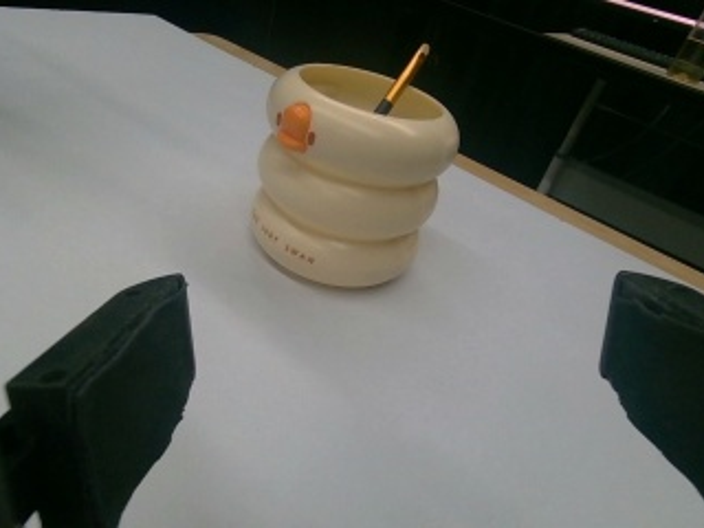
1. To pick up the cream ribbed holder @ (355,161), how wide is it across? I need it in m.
0.094 m
